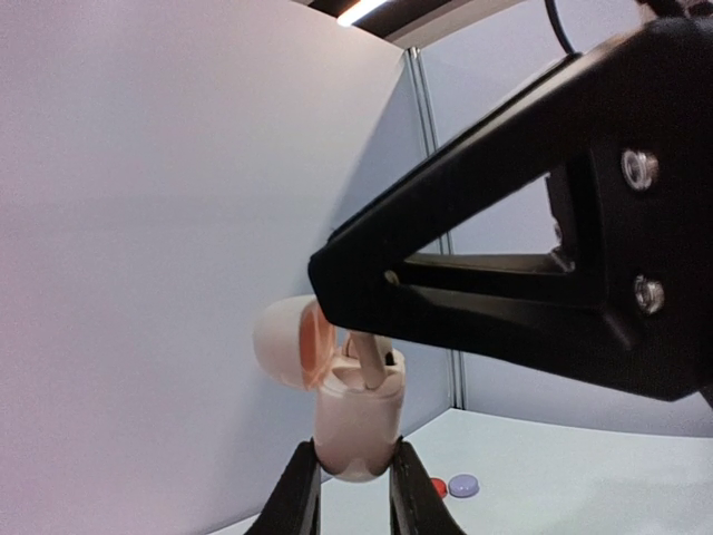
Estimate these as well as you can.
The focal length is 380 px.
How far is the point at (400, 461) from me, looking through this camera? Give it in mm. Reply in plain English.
From the lens, the point at (400, 461) is about 81 millimeters away.

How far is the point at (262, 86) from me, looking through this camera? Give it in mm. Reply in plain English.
From the lens, the point at (262, 86) is about 599 millimeters away.

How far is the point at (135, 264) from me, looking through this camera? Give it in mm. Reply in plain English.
From the lens, the point at (135, 264) is about 450 millimeters away.

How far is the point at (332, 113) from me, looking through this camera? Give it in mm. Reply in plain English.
From the lens, the point at (332, 113) is about 708 millimeters away.

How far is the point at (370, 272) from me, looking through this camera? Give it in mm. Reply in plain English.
From the lens, the point at (370, 272) is about 70 millimeters away.

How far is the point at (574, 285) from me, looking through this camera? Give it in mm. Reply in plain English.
From the lens, the point at (574, 285) is about 72 millimeters away.

